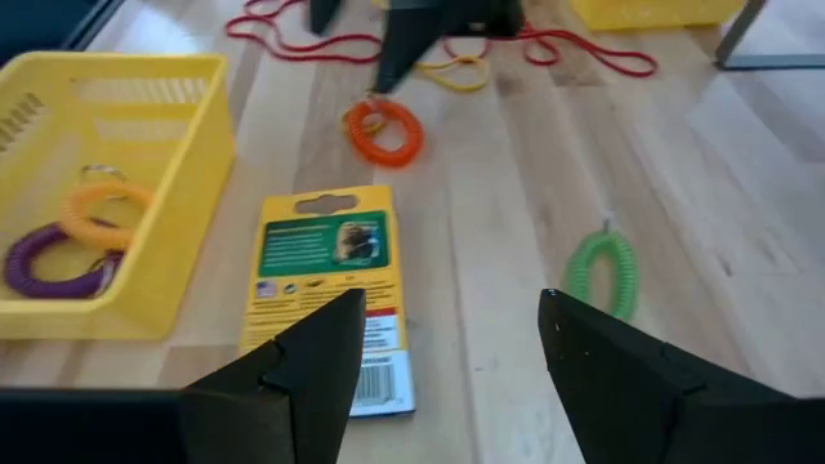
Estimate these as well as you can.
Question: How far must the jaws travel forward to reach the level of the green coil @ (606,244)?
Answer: 4.2 inches

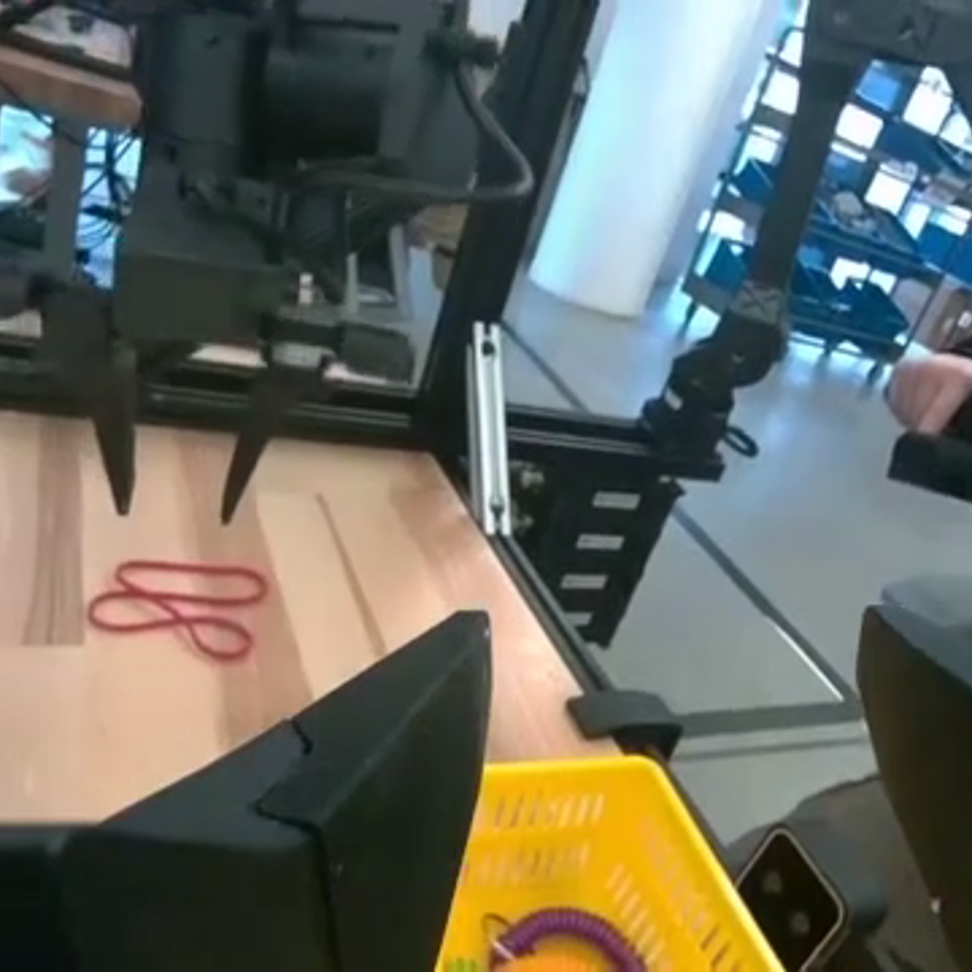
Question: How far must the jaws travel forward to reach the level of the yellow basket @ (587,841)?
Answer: 7.1 inches

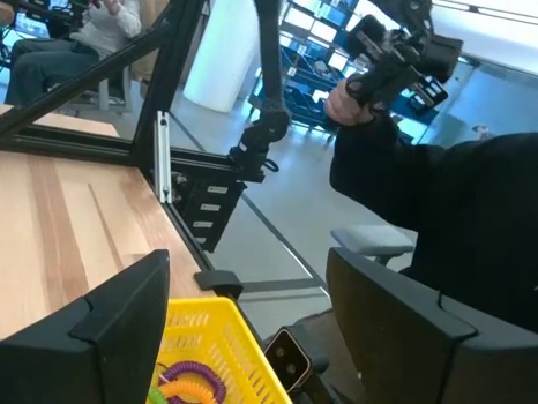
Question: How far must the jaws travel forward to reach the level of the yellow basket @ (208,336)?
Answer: 7.3 inches

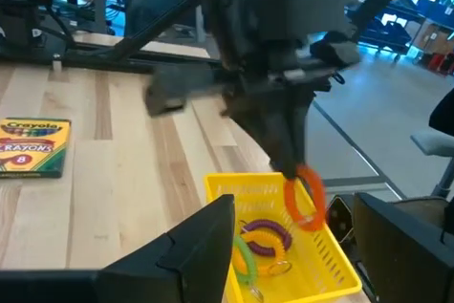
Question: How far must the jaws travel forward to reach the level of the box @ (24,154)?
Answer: 8.6 inches

